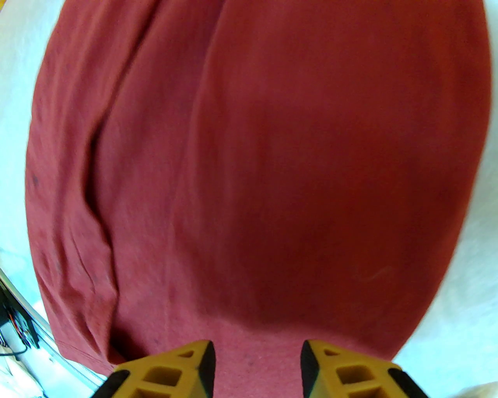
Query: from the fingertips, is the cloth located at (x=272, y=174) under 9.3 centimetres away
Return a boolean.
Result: true
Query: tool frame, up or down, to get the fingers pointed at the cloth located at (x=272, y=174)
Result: up
